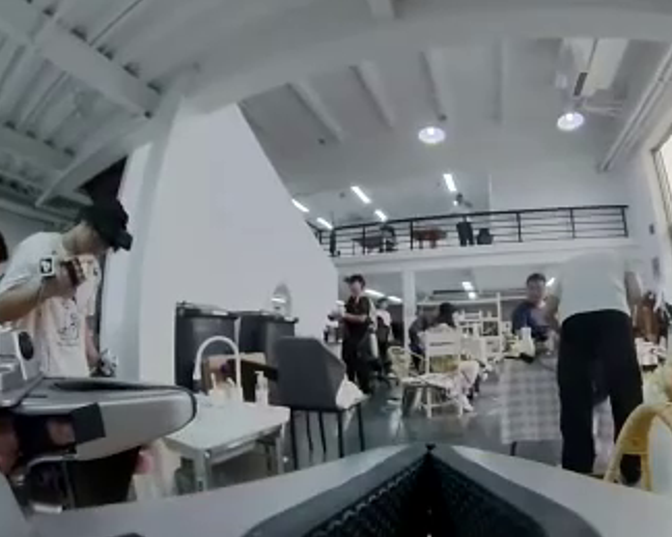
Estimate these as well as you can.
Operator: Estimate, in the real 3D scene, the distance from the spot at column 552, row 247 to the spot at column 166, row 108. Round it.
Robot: 5.9 m.
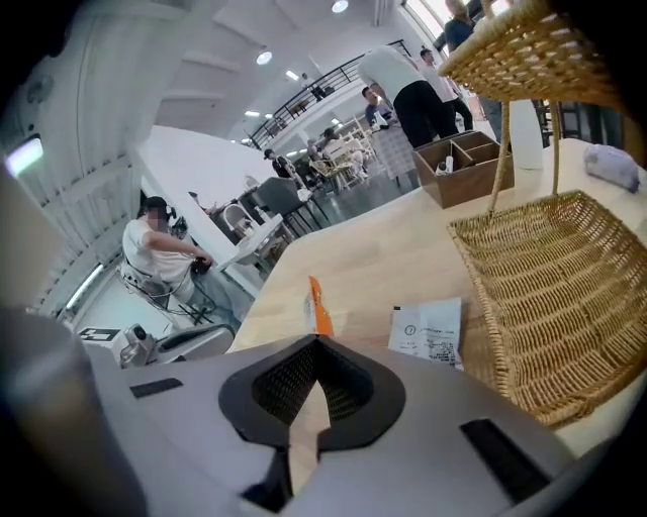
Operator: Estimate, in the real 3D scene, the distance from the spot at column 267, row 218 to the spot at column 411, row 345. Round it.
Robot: 1.3 m.
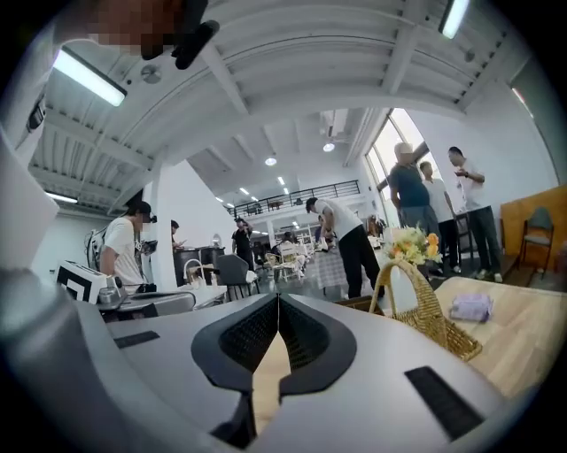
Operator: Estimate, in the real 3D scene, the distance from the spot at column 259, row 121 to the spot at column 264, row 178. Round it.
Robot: 4.7 m.
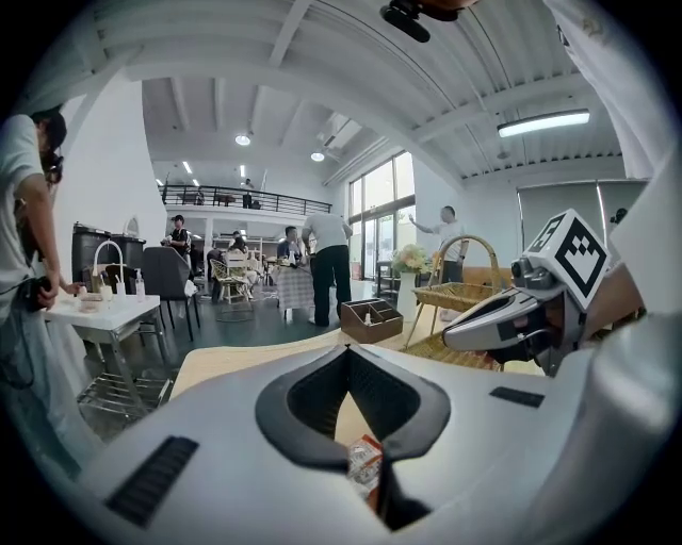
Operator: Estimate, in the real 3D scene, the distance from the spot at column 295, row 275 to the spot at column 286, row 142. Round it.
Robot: 5.4 m.
